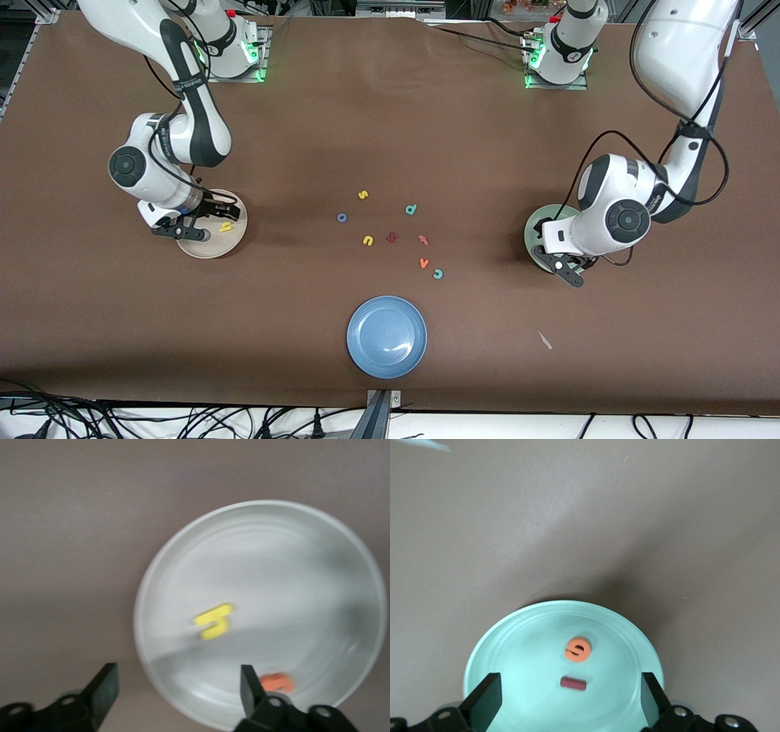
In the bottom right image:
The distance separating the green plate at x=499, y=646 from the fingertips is 4 inches.
